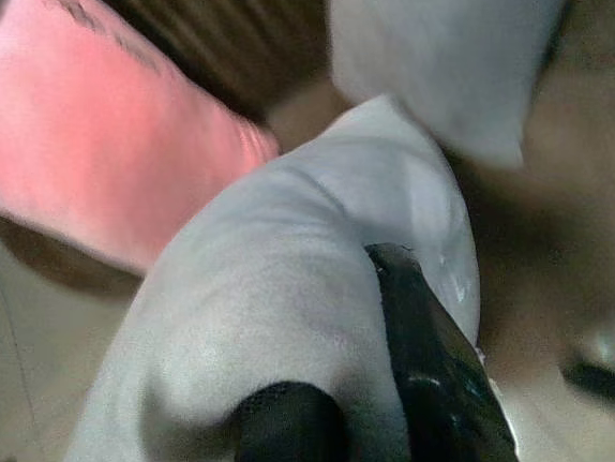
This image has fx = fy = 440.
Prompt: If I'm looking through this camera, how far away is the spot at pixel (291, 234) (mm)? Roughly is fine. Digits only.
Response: 73

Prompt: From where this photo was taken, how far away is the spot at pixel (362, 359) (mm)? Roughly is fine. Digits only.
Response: 58

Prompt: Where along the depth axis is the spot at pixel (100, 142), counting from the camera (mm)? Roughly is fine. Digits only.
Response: 448

